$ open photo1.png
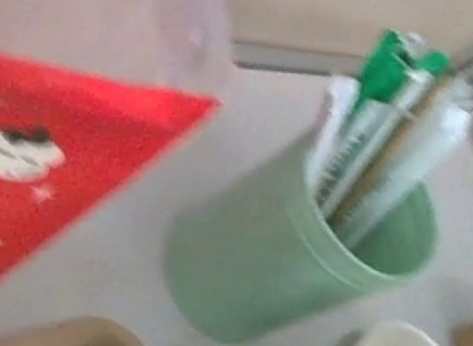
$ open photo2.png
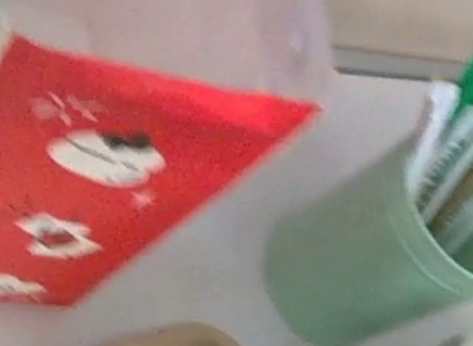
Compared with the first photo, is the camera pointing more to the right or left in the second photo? left
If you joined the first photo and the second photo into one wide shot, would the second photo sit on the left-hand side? yes
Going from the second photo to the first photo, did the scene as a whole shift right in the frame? no
